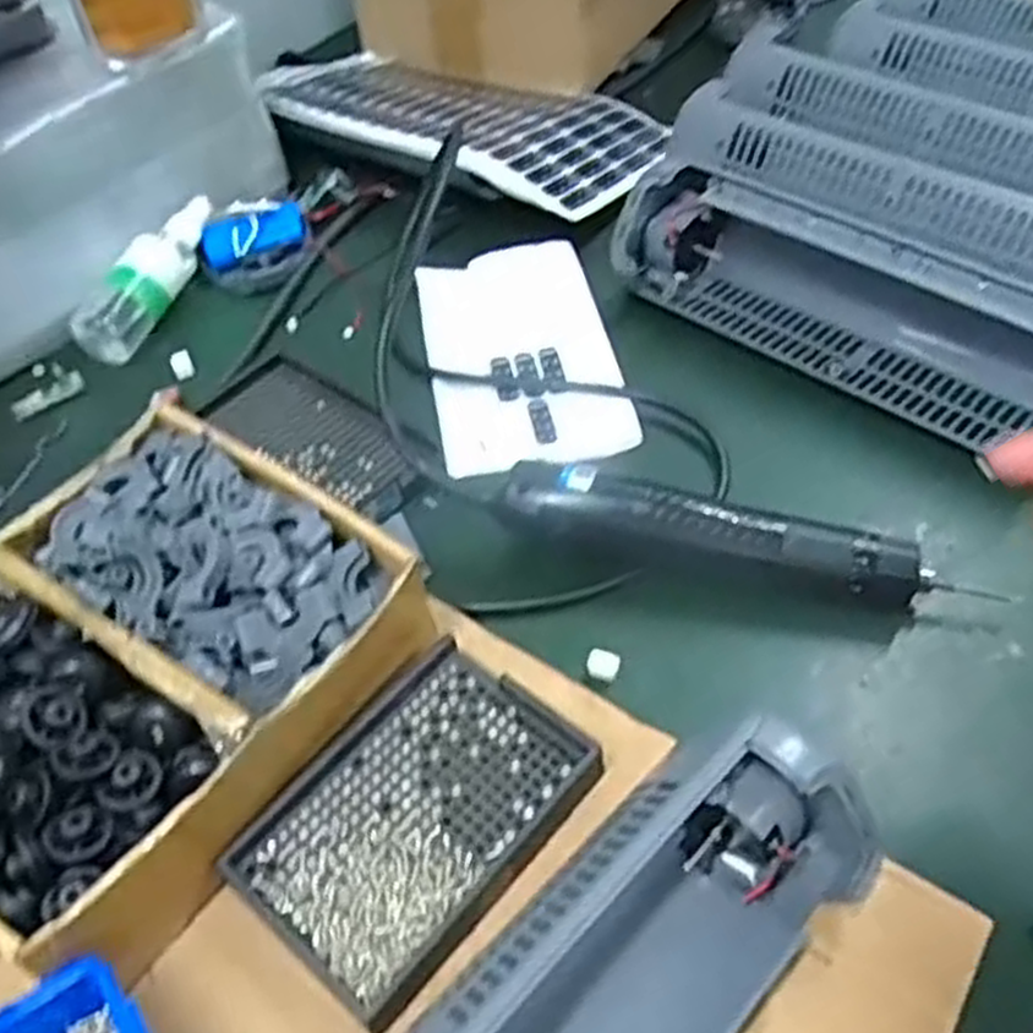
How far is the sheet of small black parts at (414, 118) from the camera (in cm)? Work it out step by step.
Edge pixels: (274, 68), (634, 186)
True span parallel to the image plane ≈ 28.9 cm
Span in the image = √((634 − 274)² + (186 − 68)²) = 379 px
Focal length ≈ 970 px
Distance = focal length × true span / span in the image = 970 × 28.9 / 379 = 74.0 cm
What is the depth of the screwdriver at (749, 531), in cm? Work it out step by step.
Edge pixels: (505, 482), (1008, 599)
True span parallel to the image plane ≈ 25.0 cm
Span in the image = √((1008 − 505)² + (599 − 482)²) = 516 px
Distance = focal length × true span / span in the image = 970 × 25.0 / 516 = 47.0 cm
